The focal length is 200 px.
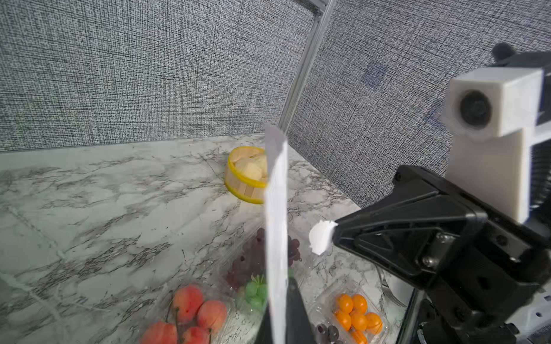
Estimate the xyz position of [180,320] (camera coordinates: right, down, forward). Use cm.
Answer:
(-12.2, 17.9, 25.7)

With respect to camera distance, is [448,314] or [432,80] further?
[432,80]

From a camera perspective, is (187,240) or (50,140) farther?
(50,140)

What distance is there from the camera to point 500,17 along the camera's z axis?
439mm

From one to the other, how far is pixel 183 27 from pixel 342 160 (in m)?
0.617

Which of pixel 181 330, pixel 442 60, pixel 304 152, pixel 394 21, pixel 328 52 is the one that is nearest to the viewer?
pixel 181 330

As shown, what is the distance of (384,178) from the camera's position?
67.3cm

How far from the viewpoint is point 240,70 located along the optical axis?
632mm

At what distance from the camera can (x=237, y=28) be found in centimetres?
55.3

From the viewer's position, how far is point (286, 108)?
86.3 cm

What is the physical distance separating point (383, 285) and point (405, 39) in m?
0.627

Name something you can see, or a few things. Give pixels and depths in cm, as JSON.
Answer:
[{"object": "small white scrap", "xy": [319, 237], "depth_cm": 12.4}]

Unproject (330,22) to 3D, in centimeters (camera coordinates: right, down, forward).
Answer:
(19.3, -48.8, 69.4)

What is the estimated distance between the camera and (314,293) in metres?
0.384

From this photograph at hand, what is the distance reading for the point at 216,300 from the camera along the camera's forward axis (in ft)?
0.940

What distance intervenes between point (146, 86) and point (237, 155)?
10.43 inches

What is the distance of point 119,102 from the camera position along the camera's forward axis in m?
0.478

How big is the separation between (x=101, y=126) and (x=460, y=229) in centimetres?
64.6
